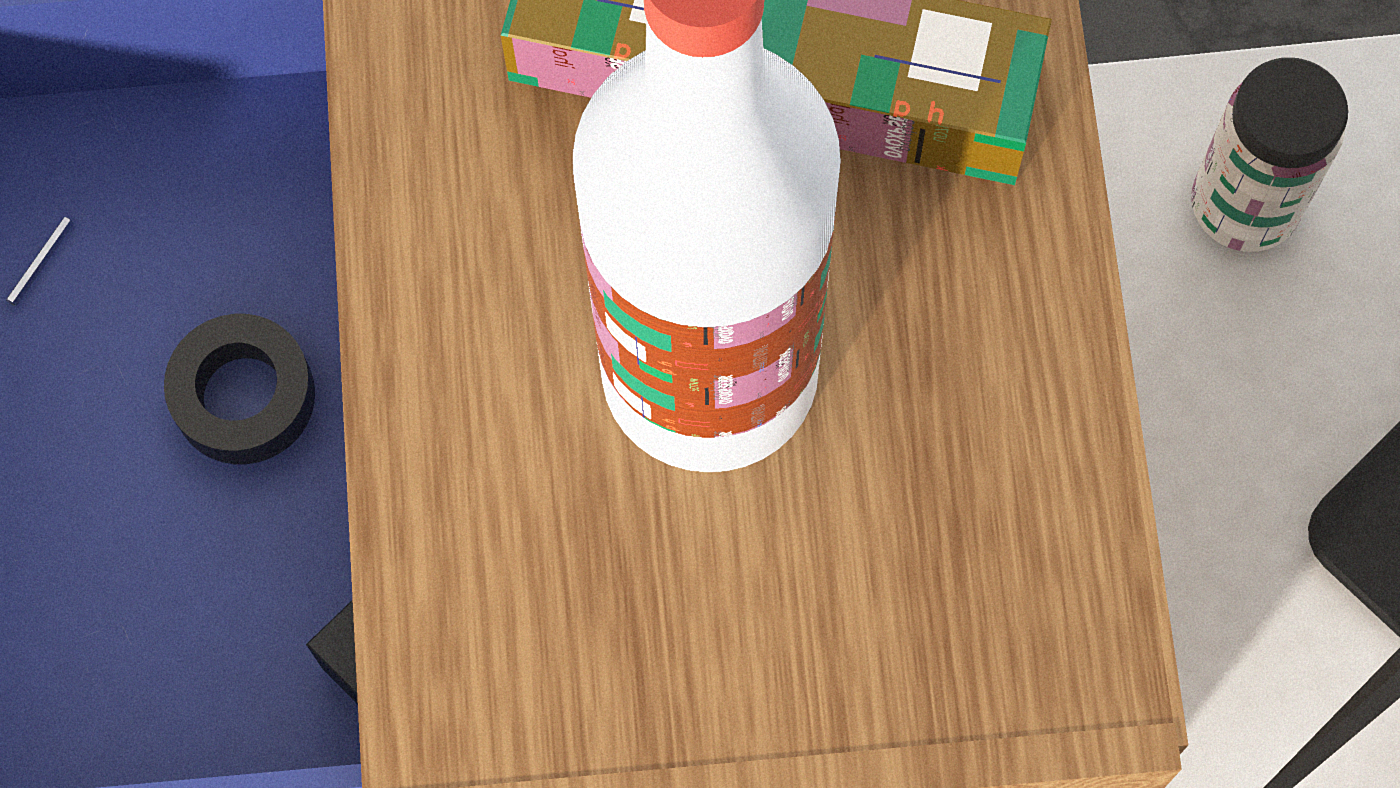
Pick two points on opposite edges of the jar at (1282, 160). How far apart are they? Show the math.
True span ≈ 6.1 cm
Edges: (1217, 128), (1322, 180)
Apparent span = √((1322 − 1217)² + (180 − 128)²) = 117 px
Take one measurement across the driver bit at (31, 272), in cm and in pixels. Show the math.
True span ≈ 4.1 cm
Edges: (10, 303), (69, 219)
Apparent span = √((69 − 10)² + (303 − 219)²) = 103 px
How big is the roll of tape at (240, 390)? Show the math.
True span ≈ 5.9 cm
Edges: (206, 322), (273, 456)
Apparent span = √((273 − 206)² + (456 − 322)²) = 150 px
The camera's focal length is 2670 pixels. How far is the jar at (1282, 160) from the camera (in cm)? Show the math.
Depth = focal length × true span / apparent span = 2670 × 6.1 / 117 = 139.2 cm
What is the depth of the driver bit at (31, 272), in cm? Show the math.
Depth = focal length × true span / apparent span = 2670 × 4.1 / 103 = 106.3 cm
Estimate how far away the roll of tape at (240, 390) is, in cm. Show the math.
Depth = focal length × true span / apparent span = 2670 × 5.9 / 150 = 105.0 cm
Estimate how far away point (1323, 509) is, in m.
1.415
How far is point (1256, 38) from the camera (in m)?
2.483
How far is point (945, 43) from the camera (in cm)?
92.8
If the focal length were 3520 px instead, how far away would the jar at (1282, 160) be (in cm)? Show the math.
Depth = focal length × true span / apparent span = 3520 × 6.1 / 117 = 183.5 cm
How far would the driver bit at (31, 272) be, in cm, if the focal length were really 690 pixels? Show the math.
Depth = focal length × true span / apparent span = 690 × 4.1 / 103 = 27.5 cm
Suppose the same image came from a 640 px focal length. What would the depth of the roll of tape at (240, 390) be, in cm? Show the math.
Depth = focal length × true span / apparent span = 640 × 5.9 / 150 = 25.2 cm
